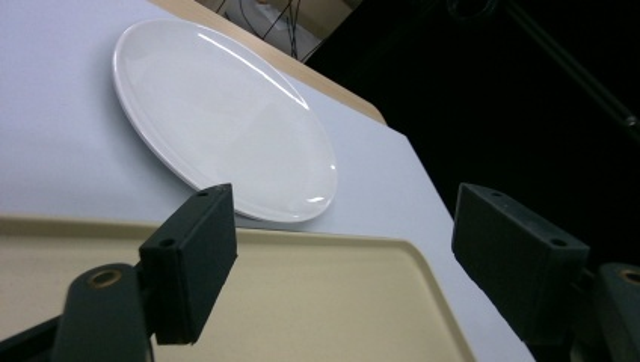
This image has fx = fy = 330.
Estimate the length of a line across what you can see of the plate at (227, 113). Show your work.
Real span: about 19.6 cm
Opposite edges: (118, 41), (331, 201)
Span in the image = sqrt((331 - 118)^2 + (201 - 41)^2) = 266 px
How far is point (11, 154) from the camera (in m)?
0.145
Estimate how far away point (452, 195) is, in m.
1.109
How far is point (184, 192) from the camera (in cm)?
20.2
